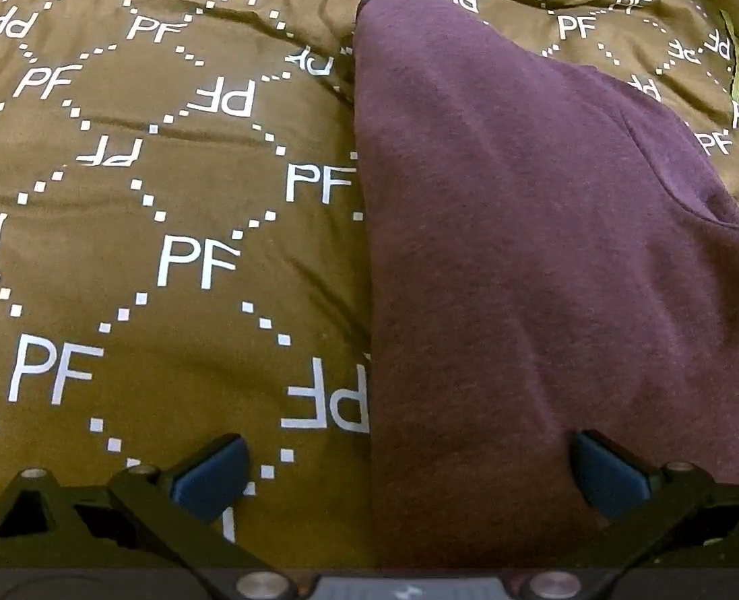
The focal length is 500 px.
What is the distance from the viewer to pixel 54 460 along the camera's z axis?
0.13 m

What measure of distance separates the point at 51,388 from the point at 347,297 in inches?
4.68

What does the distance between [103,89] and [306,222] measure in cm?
13.2

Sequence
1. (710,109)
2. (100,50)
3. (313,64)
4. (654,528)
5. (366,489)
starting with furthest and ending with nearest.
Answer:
1. (710,109)
2. (313,64)
3. (100,50)
4. (366,489)
5. (654,528)

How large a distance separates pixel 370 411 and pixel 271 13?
241mm

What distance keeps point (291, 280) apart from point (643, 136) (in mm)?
194

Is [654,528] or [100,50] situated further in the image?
[100,50]

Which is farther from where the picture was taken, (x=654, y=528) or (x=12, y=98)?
(x=12, y=98)

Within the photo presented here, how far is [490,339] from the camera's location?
0.15m

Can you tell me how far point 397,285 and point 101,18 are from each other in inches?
9.80

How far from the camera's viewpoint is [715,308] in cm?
17.1

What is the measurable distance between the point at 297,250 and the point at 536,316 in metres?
0.10

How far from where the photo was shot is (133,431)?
14.6cm

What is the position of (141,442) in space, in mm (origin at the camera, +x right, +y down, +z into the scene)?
(-74, 45, 145)

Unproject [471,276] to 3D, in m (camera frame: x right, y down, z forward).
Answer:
(0.032, -0.008, 0.156)

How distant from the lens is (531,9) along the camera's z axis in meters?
0.34

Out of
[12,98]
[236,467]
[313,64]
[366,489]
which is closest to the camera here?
[236,467]

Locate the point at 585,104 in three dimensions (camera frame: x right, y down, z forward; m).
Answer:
(0.107, -0.100, 0.222)

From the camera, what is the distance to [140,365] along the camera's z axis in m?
0.16

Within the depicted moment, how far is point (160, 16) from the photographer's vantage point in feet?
0.82

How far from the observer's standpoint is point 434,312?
0.15 metres

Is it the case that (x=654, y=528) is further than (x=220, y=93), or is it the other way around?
(x=220, y=93)

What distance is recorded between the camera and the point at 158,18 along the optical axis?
250 mm
